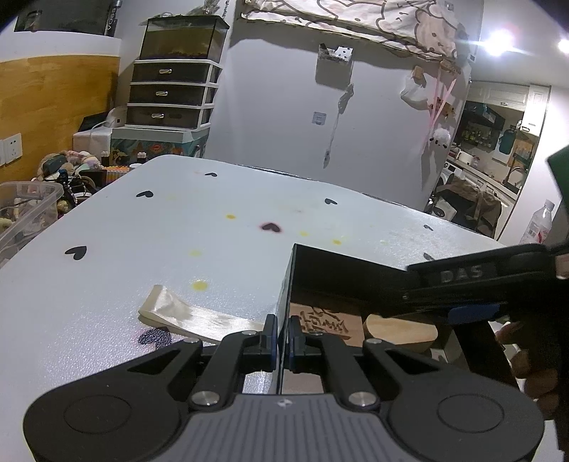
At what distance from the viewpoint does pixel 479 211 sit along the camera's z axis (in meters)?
1.091

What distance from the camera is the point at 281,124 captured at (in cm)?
105.3

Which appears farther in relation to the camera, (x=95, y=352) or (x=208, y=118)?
(x=208, y=118)

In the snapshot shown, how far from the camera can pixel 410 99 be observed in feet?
3.047

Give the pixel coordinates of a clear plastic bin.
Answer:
[25, 213]

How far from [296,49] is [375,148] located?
57.1 cm

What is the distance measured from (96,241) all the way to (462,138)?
3.875m

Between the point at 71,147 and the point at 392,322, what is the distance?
1.224 meters

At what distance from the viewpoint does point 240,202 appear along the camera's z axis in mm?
430

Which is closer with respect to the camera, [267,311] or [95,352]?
[95,352]

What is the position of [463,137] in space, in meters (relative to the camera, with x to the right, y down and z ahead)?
(2.378, -1.609, 2.632)

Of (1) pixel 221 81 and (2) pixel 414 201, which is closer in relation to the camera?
(1) pixel 221 81

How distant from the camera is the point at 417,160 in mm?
1089

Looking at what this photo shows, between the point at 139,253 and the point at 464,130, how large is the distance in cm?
386.5

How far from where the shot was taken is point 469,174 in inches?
83.16

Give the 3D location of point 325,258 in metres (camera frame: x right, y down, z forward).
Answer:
(0.036, 0.000, 0.227)

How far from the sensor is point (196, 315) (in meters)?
0.217

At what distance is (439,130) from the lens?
96.9 cm
